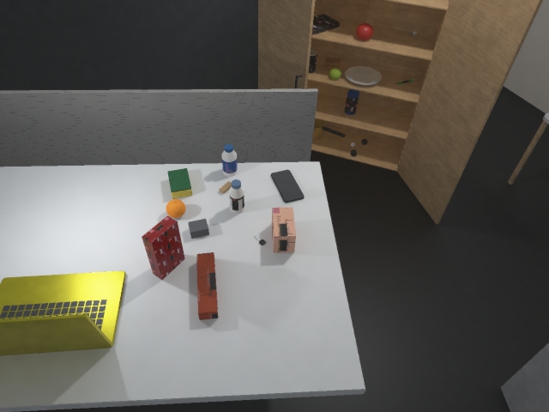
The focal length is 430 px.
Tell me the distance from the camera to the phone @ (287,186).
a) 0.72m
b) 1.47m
b

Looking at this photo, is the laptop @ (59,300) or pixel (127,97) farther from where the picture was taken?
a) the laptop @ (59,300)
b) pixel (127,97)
b

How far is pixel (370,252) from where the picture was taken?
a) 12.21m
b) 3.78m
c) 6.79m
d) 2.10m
d

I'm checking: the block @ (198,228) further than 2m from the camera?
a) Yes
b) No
b

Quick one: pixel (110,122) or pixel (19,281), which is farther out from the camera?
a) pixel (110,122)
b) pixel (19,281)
a

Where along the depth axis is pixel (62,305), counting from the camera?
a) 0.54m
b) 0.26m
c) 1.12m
c

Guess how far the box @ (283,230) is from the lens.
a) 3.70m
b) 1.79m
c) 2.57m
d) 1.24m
d

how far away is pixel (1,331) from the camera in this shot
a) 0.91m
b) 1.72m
a

